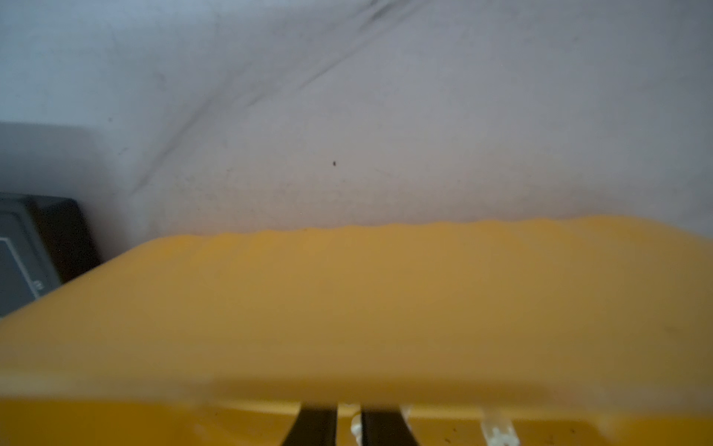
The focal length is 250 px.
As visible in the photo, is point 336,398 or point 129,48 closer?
point 336,398

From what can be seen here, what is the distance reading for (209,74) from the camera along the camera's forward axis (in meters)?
0.078

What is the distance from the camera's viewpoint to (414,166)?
8.5 centimetres

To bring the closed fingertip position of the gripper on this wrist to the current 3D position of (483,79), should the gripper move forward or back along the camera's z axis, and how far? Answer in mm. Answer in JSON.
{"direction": "back", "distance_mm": 21}

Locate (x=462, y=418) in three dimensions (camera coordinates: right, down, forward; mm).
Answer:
(61, 103, 132)

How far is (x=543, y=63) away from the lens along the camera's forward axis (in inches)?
2.79

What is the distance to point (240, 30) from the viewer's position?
0.240 feet

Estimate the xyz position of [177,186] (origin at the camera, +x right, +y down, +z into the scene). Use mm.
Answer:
(-64, -9, 93)

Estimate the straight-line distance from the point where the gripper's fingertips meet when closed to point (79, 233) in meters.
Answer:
0.111

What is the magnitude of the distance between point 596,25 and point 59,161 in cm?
17.9

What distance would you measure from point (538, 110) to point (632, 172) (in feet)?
0.127

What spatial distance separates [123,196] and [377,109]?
0.330 feet

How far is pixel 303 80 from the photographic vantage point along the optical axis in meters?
0.077

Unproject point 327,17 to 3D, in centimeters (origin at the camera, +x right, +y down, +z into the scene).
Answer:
(-0.6, -5.1, 7.1)

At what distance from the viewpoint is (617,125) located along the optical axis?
0.076 meters

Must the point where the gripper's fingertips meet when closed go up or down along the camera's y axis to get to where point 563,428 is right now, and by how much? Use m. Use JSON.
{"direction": "down", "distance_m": 0.055}

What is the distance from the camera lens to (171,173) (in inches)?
3.60

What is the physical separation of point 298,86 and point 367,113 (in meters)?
0.023

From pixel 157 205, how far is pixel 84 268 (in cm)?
3.8

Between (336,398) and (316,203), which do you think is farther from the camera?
(316,203)

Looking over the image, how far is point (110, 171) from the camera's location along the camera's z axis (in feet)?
0.304

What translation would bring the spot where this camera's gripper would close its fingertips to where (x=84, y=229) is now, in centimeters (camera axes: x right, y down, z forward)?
(-10.4, -4.3, 0.5)

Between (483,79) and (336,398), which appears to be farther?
(483,79)

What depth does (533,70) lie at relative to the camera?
72 millimetres

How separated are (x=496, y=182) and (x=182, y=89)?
0.108 metres
